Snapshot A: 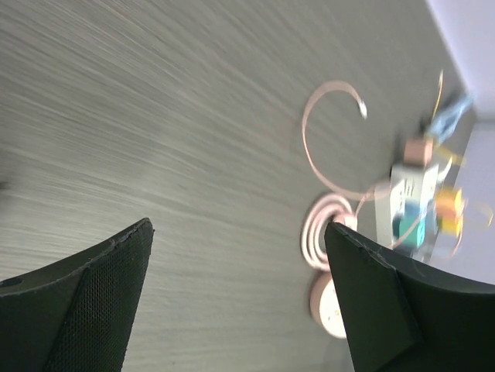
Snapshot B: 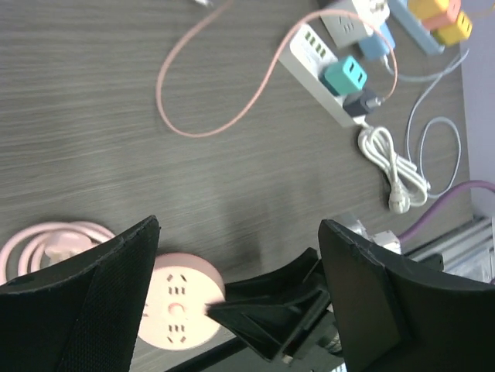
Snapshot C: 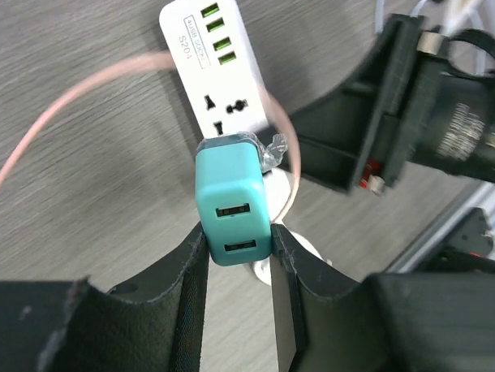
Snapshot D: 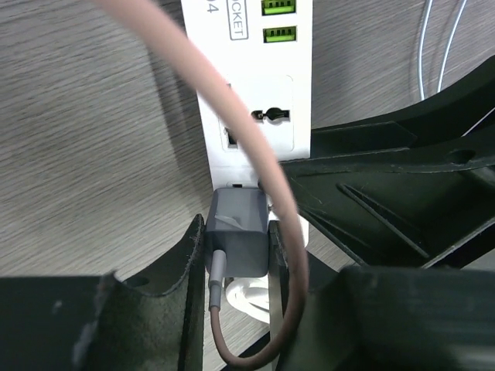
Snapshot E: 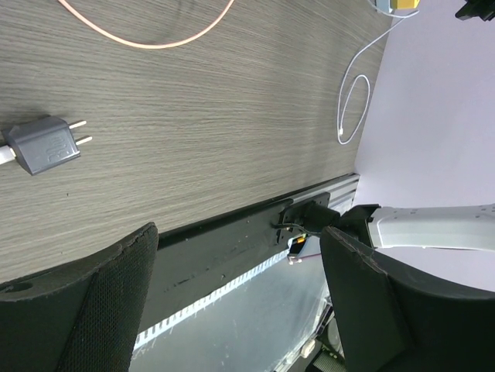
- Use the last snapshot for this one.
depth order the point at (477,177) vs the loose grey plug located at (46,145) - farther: the point at (477,177)
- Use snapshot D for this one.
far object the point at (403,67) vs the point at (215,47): the point at (403,67)
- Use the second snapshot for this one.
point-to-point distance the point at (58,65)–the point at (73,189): 12.0 cm
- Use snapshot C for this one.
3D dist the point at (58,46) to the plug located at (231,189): 18.1 cm
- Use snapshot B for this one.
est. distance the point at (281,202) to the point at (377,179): 19.7 cm
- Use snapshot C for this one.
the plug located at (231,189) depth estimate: 11.6 cm
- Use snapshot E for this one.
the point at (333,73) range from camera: 53.9 cm
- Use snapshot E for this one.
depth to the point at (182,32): 27.9 cm
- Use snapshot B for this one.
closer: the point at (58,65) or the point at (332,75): the point at (58,65)
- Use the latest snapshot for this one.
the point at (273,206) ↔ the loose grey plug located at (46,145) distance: 36.8 cm
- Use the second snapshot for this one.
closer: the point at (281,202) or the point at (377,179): the point at (281,202)
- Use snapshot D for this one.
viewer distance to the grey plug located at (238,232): 12.7 cm
